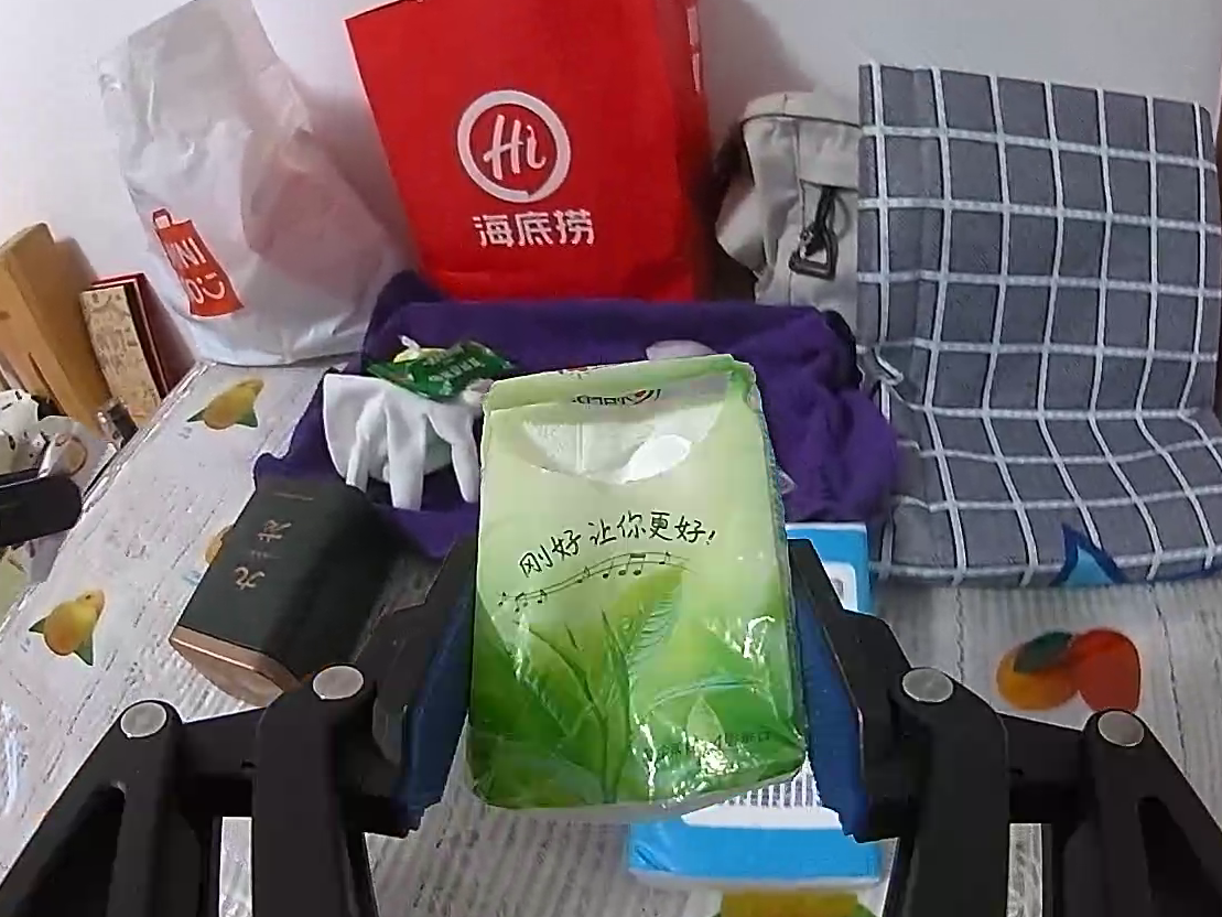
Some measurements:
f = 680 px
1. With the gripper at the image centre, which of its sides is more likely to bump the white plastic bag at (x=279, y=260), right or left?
Left.
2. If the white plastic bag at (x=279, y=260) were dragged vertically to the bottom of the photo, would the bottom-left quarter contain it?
Yes.
